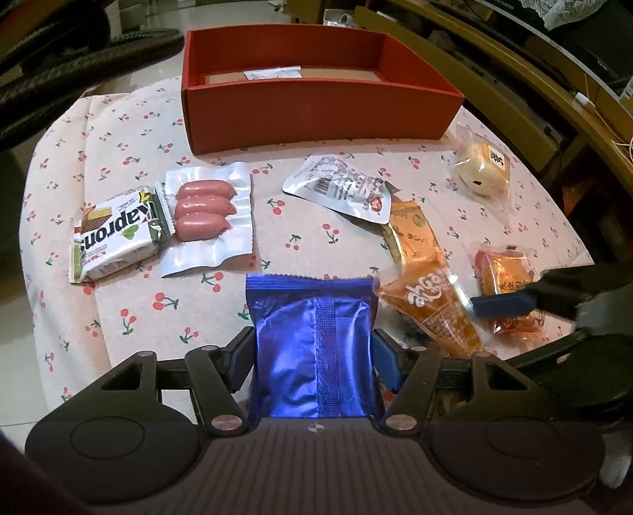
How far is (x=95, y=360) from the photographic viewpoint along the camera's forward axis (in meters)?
0.140

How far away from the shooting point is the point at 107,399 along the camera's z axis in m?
0.058

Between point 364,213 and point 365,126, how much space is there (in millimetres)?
113

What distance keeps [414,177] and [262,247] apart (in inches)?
6.74

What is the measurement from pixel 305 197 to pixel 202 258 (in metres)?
0.096

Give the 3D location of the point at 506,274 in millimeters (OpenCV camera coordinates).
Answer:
(159, 6, 212)

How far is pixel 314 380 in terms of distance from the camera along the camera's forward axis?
13.4cm

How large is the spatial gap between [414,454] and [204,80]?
41.5cm

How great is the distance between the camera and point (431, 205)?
262mm

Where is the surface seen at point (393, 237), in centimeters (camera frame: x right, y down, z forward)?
(5.9, -2.4, 22.2)

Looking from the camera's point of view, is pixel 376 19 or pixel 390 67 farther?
pixel 376 19

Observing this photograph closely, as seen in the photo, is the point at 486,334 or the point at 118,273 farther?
the point at 486,334

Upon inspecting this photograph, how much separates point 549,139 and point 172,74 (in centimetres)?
117.2

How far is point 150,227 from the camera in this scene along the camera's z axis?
7.01 inches

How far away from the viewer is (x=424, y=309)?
0.581 feet

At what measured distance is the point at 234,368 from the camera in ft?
0.344

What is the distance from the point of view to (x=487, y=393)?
0.065 meters

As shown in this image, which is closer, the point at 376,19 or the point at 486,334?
the point at 486,334

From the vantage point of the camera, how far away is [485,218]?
27.1cm

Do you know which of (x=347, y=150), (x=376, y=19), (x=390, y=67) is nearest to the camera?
(x=347, y=150)

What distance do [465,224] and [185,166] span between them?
0.870 feet

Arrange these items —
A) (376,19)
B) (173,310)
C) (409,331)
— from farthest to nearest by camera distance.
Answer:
(376,19), (409,331), (173,310)

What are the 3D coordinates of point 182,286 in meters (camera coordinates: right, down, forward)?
(-0.089, 0.012, 0.183)
